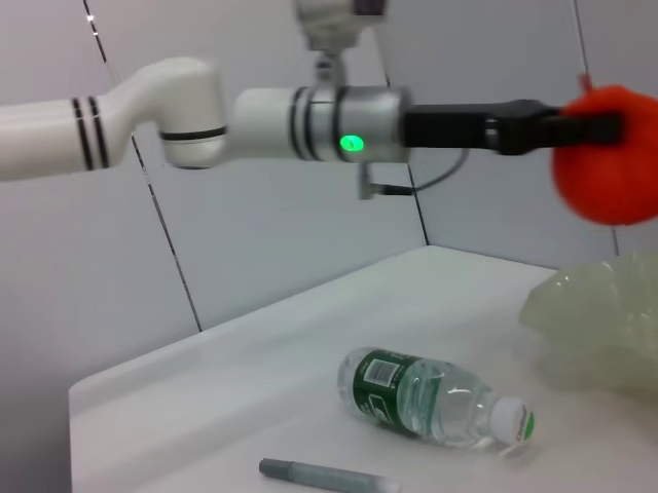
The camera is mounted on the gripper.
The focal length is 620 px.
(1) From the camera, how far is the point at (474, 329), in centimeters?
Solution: About 68.6 cm.
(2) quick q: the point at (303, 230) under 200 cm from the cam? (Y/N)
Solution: Y.
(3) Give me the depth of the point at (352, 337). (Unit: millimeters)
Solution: About 754 mm.
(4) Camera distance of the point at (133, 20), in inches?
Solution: About 33.4 in.
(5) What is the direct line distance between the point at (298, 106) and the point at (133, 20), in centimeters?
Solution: About 47.9 cm.
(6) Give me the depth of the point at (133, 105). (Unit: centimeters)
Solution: About 47.5 cm.
